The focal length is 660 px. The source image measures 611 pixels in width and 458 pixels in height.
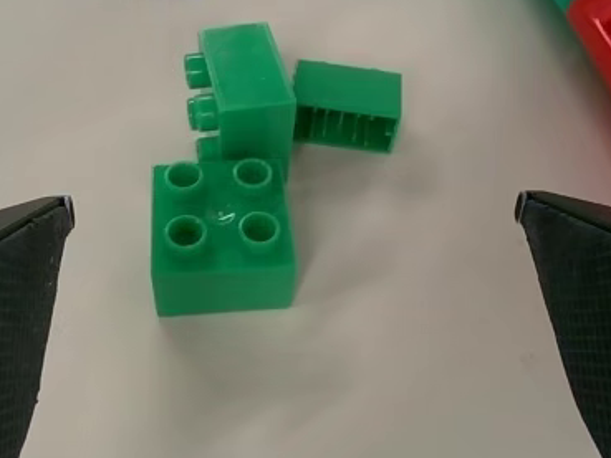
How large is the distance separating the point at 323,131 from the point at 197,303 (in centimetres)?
6.4

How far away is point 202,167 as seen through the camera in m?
0.153

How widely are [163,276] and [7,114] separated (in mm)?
85

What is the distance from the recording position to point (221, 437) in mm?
137

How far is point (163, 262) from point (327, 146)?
67 millimetres

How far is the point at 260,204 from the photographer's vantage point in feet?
0.486

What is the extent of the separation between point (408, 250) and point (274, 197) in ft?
0.129

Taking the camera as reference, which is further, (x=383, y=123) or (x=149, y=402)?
(x=383, y=123)

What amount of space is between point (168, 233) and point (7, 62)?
0.334 feet

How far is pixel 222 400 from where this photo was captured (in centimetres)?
14.1

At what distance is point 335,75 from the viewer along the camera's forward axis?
0.182m

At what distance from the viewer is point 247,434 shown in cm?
13.8

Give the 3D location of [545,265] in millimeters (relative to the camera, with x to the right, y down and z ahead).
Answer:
(35, 5, 97)

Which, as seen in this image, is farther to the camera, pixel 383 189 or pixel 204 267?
pixel 383 189

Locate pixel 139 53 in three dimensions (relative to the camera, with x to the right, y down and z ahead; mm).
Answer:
(-53, -56, 203)

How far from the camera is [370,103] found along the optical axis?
17.7 centimetres

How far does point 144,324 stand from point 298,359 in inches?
1.41

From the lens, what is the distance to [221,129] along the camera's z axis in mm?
156

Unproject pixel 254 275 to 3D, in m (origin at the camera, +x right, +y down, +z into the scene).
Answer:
(-0.011, 0.010, 0.142)

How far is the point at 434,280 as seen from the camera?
162 mm
